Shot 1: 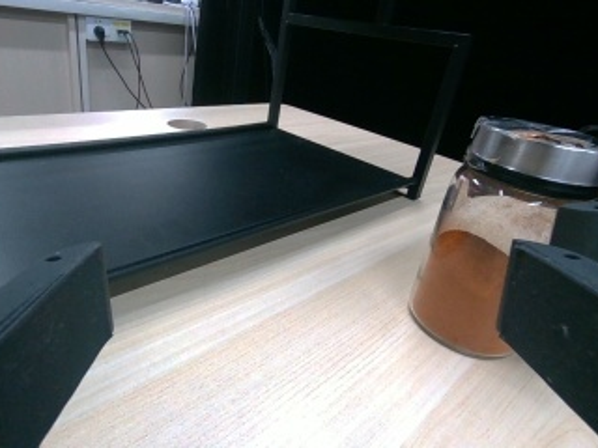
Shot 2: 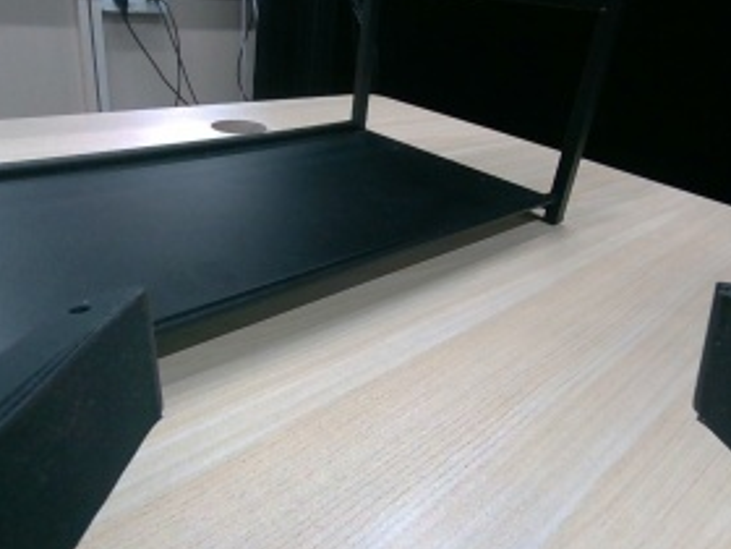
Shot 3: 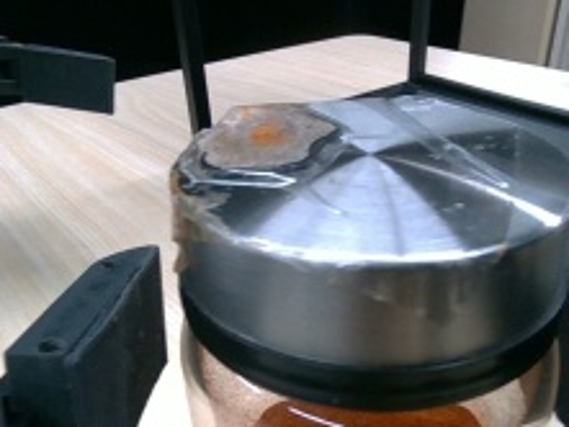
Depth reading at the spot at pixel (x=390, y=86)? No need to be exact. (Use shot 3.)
53 cm
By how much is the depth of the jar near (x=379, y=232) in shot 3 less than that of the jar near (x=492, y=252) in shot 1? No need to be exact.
13 cm
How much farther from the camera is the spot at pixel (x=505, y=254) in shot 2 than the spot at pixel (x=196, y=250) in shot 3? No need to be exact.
27 cm
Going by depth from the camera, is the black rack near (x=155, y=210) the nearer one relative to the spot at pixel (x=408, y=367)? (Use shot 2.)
no
